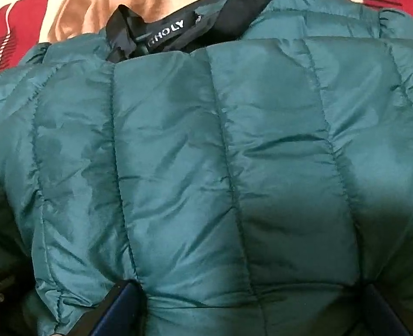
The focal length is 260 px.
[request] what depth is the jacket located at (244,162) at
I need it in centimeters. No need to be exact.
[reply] 10 centimeters
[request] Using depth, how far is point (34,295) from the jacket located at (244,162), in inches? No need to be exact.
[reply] 5 inches
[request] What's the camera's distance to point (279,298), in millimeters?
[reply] 86 millimeters
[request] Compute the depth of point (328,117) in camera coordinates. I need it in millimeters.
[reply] 104 millimeters
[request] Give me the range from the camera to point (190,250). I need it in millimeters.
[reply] 98 millimeters
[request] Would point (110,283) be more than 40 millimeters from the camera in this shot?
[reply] yes
